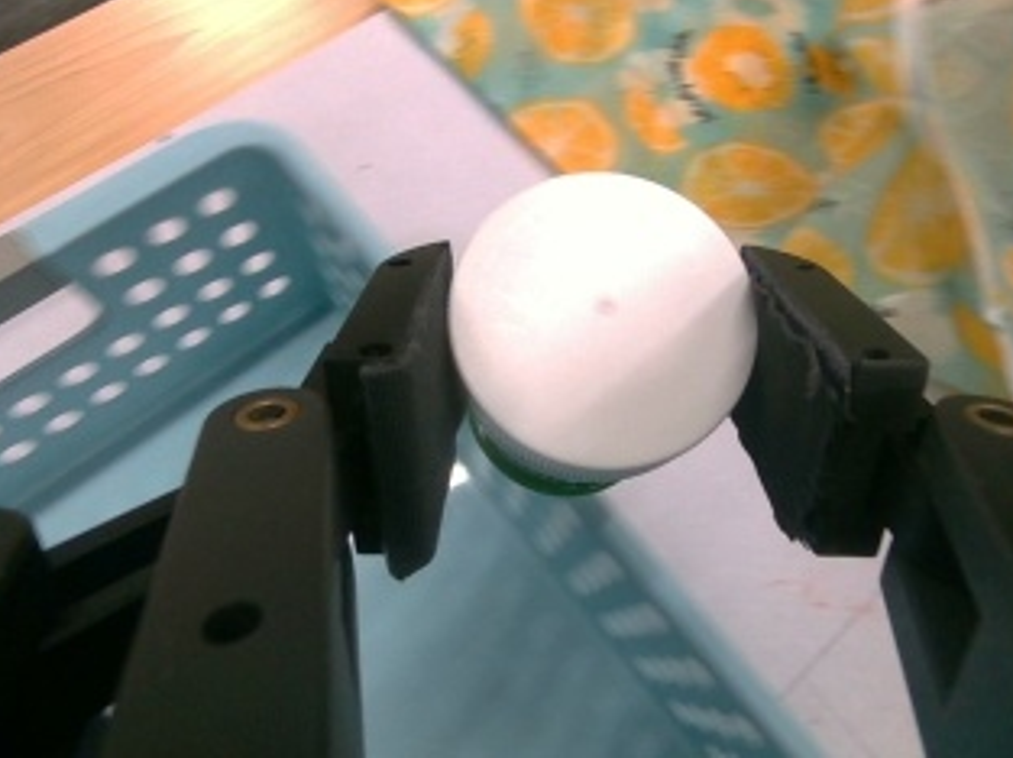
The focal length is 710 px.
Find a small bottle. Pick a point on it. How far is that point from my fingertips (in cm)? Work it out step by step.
Where the fingertips would meet: at (577, 338), depth: about 10.8 cm
Small bottle: at (603, 328), depth: about 8.2 cm
Ahead = object depth - fingertip depth = 8.2 - 10.8 = -2.6 cm
Right of the fingertips: about 0.2 cm
Down from the fingertips: about 0.0 cm
Straight-line distance = sqrt(ahead^2 + right^2 + down^2) = sqrt((-2.6)^2 + 0.2^2 + 0.0^2) = 2.6 cm
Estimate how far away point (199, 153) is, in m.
0.18
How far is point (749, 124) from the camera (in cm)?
29.1
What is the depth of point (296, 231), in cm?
21.3
